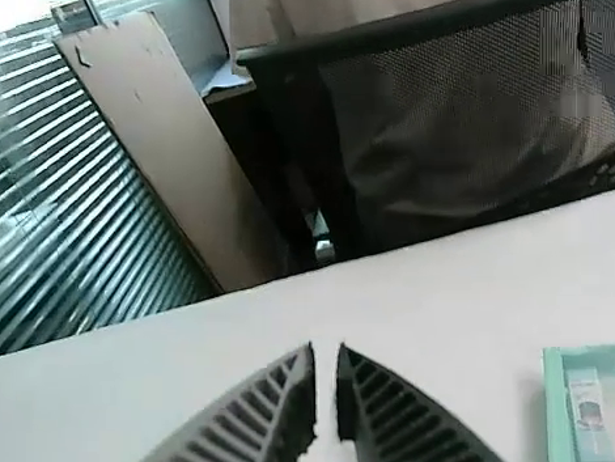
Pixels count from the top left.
what is distance of the surface at (568, 72) to the camera
I need it in metres. Digits only.
0.634
Please tell me whether the surface at (368, 34) or the surface at (350, 149) is farther from the camera.
surface at (350, 149)
What depth does the camera see the surface at (404, 179) at, in metres? Digits only.
0.727
From the camera, how far is the surface at (458, 211), in metres? Digits only.
0.738
depth from camera for the surface at (586, 109)
I need it in metres. Digits only.
0.663
Under 2 m from the camera, the surface at (541, 168)?
Yes
